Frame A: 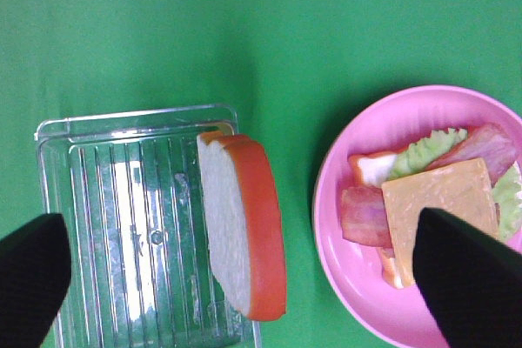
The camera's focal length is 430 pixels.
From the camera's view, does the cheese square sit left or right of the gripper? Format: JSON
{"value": "right"}
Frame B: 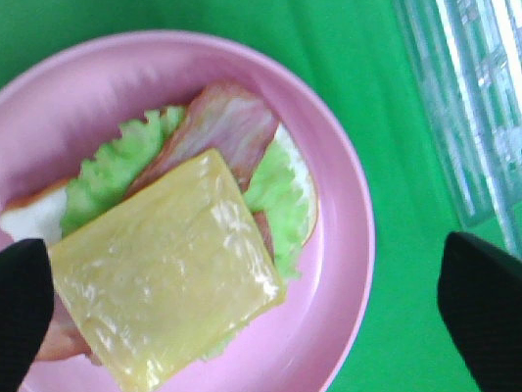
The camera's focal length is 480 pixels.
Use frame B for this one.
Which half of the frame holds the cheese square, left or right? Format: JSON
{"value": "left"}
